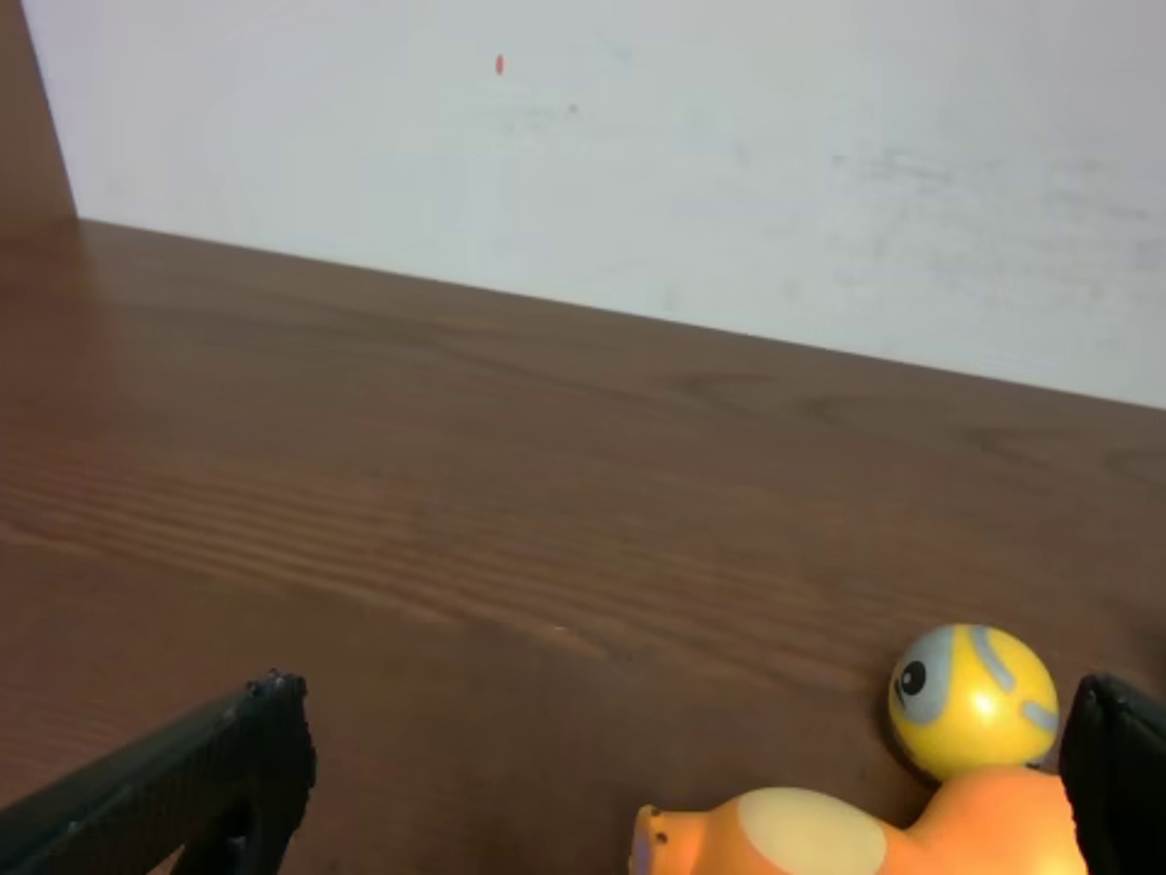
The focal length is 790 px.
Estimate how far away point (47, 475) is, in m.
0.376
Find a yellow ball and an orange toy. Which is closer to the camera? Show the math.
Yellow ball: at (970, 693), depth: about 26.5 cm
Orange toy: at (997, 827), depth: about 21.4 cm
Depths: 21.4 < 26.5
Answer: orange toy
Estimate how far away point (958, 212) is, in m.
0.553
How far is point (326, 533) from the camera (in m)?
0.367
